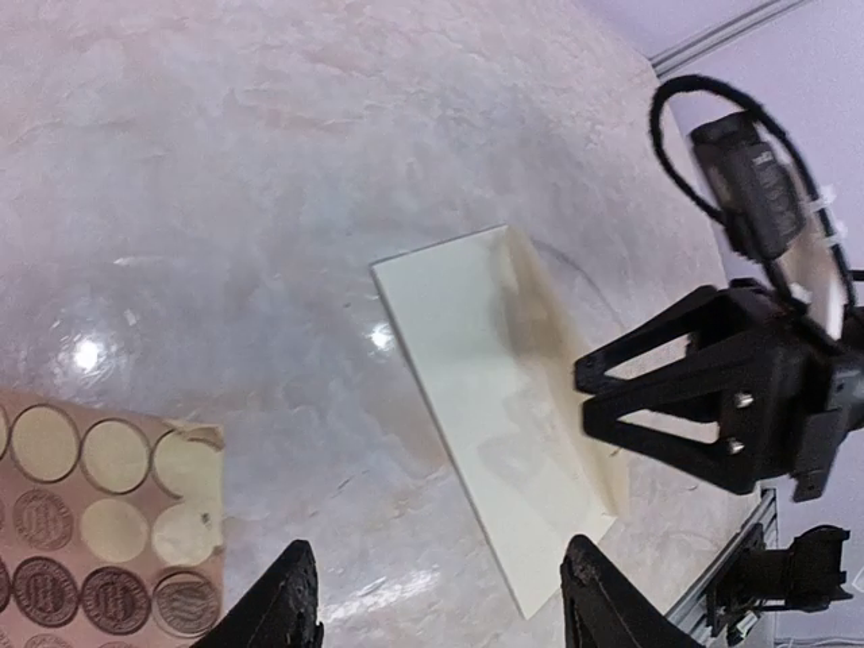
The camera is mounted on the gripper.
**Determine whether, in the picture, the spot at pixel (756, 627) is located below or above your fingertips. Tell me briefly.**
In the picture, the spot at pixel (756, 627) is below the fingertips.

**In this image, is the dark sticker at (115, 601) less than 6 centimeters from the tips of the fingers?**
no

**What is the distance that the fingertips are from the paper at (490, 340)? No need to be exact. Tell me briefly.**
It's 18 centimeters.

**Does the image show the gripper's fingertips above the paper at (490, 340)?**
No.

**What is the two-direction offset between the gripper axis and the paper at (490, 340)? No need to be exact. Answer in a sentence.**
The gripper should go 3 centimeters to the right and 4 centimeters down.

